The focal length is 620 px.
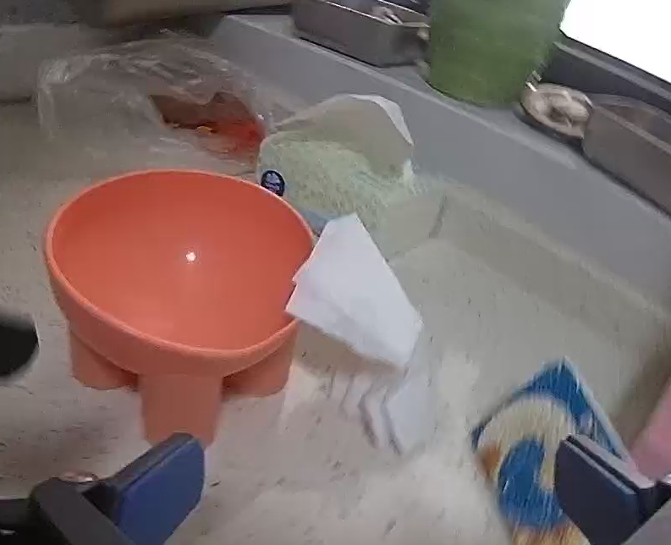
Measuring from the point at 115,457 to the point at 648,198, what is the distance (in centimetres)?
38.9

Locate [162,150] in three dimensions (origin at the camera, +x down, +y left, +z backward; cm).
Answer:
(-10.9, 15.5, -54.4)

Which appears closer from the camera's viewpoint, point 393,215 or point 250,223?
point 250,223

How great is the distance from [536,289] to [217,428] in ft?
0.92

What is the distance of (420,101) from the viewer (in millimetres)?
520

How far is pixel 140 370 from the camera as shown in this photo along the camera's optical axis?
26.9 centimetres

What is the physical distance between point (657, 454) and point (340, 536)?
0.15m

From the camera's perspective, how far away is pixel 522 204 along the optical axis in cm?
48.3

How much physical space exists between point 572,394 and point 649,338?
0.17 m

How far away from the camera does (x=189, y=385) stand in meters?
0.28

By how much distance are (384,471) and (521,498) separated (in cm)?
7.1

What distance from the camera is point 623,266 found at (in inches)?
17.22

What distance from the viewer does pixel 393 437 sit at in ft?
1.09

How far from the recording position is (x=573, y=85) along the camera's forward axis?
1.918ft

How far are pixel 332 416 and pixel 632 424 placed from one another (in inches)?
7.91

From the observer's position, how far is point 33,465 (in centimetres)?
26.8

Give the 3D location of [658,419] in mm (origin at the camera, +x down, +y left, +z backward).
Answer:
(71, -157, -275)

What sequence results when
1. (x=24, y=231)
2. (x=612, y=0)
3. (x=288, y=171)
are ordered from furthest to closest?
1. (x=612, y=0)
2. (x=288, y=171)
3. (x=24, y=231)

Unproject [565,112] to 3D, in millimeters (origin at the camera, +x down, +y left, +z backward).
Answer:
(-139, -195, -505)

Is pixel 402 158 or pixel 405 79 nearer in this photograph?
pixel 402 158

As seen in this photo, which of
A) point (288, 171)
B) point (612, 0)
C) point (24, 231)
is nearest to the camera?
point (24, 231)

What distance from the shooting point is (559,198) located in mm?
460

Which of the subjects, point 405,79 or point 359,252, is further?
point 405,79
